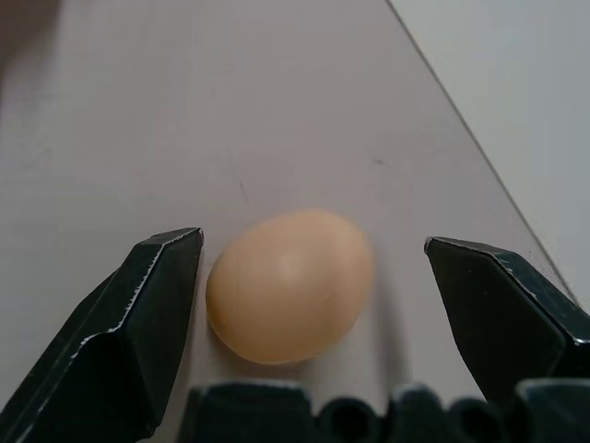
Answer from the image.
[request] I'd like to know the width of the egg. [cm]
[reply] 4.9
